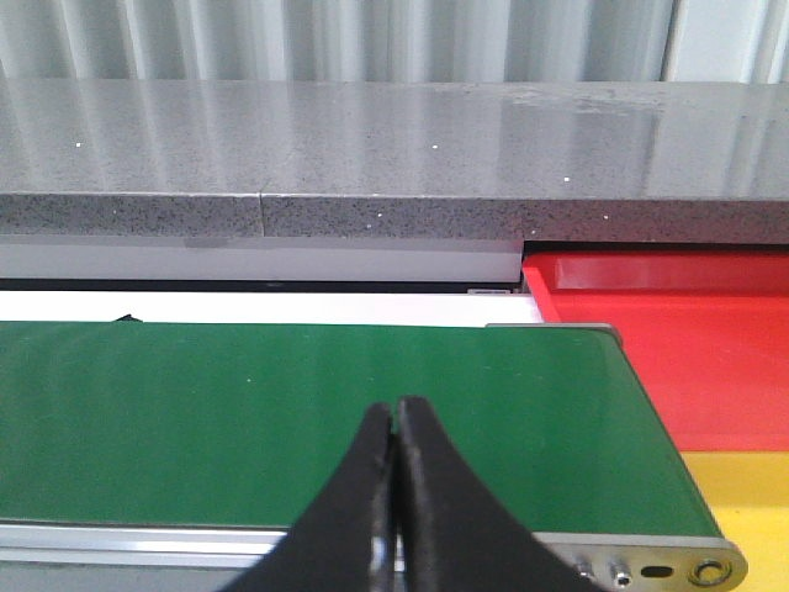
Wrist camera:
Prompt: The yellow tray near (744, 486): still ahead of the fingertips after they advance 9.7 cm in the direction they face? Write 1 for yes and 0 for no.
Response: 1

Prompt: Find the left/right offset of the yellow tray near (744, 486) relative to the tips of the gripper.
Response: 18.3 cm to the right.

